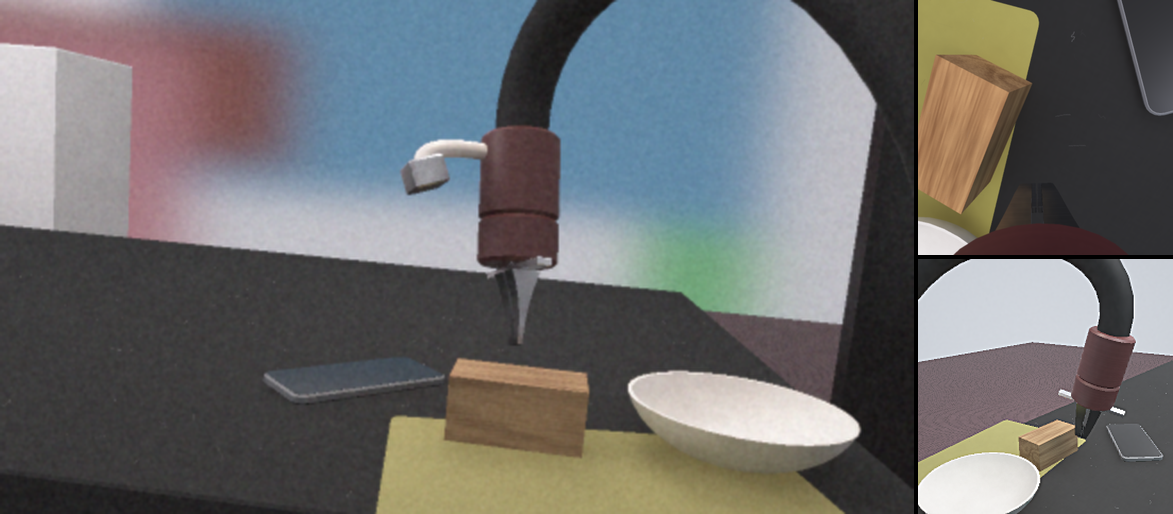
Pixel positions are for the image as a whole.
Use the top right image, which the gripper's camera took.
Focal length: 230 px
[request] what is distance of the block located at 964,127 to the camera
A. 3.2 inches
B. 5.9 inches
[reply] B.
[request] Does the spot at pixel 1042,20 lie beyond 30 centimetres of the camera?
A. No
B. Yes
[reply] A.
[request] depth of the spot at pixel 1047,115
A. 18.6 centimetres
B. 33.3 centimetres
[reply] A.
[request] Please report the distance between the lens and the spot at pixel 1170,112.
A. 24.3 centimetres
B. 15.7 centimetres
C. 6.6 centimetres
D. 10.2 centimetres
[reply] B.
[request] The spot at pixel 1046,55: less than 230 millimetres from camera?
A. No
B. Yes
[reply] B.
